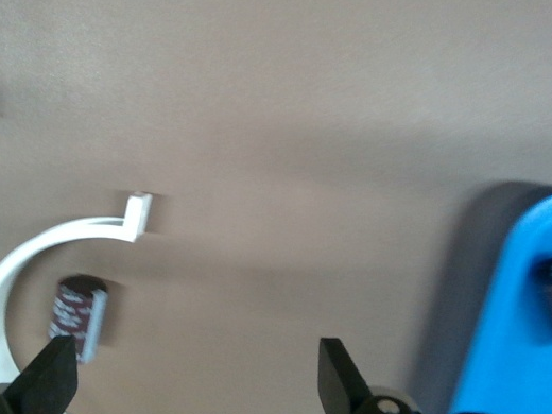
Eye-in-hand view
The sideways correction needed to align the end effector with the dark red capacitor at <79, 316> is 7.3 centimeters to the left.
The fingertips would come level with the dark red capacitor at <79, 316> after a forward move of 7.3 centimeters.
